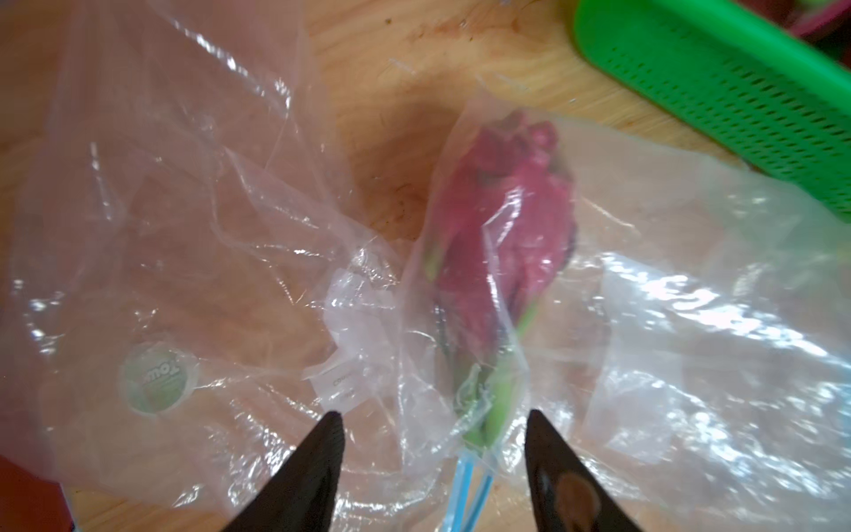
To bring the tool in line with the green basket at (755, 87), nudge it right.
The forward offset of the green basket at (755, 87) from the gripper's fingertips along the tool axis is 15 centimetres.
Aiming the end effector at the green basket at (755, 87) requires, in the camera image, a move up.
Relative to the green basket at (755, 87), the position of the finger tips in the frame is lower.
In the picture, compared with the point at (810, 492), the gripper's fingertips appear higher.
